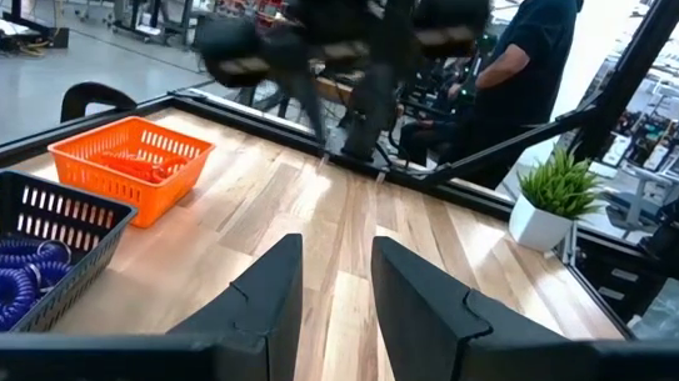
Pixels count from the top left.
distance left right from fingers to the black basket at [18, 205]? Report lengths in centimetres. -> 25.0 cm to the left.
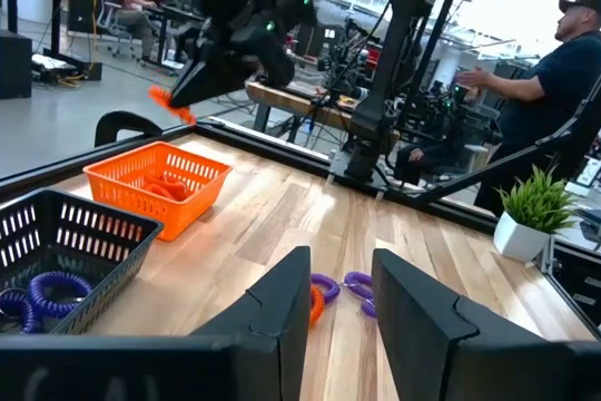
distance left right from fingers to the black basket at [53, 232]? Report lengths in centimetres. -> 25.4 cm to the left.
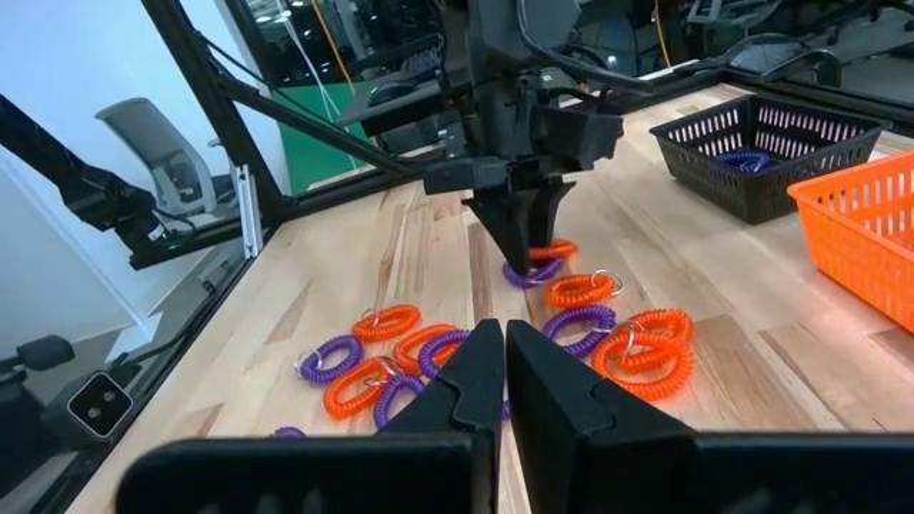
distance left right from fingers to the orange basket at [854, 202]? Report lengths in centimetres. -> 24.1 cm to the right.
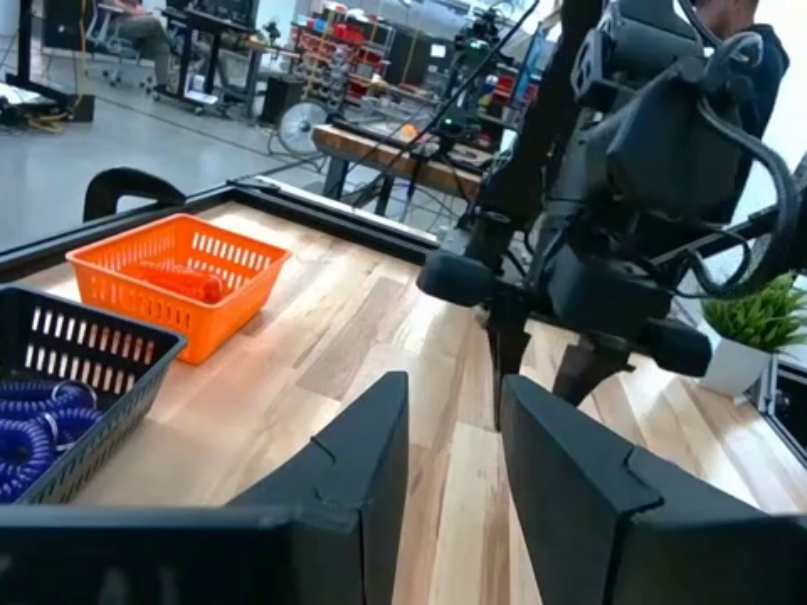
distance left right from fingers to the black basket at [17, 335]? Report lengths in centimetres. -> 25.4 cm to the left.
